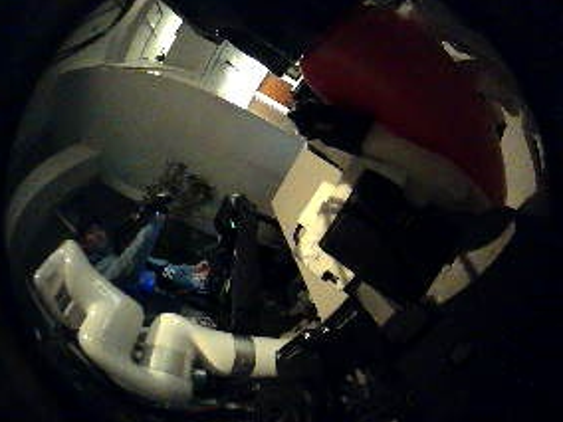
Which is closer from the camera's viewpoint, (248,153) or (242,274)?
(242,274)

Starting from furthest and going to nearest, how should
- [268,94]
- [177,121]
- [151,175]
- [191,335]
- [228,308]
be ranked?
1. [268,94]
2. [151,175]
3. [177,121]
4. [228,308]
5. [191,335]

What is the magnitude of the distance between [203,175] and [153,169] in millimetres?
766

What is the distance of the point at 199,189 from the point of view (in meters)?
1.897

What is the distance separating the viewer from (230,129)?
1520 mm

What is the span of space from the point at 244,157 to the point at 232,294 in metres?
1.637

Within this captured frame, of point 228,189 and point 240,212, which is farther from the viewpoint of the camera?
point 228,189

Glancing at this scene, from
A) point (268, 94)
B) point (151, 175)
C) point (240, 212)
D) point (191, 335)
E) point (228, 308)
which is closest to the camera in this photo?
point (191, 335)

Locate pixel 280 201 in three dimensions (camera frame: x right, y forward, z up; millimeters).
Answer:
(-5, 720, 47)

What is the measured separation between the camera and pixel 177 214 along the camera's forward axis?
2100 millimetres

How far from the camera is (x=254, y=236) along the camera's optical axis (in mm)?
745

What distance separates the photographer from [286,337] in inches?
11.94

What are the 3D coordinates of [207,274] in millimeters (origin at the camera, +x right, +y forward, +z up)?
(-457, 826, -391)

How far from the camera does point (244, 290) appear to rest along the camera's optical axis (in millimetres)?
431

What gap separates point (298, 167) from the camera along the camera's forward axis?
70.4 cm

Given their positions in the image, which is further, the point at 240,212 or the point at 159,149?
the point at 159,149

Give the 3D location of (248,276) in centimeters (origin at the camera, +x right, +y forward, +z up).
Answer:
(-11.3, 49.4, -22.8)

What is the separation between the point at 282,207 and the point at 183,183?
1.799 metres

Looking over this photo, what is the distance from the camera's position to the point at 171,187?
1.766 m

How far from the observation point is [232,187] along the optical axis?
1.963 meters

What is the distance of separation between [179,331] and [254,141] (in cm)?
177.7

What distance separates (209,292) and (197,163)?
5.205 ft

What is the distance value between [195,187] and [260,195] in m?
0.916
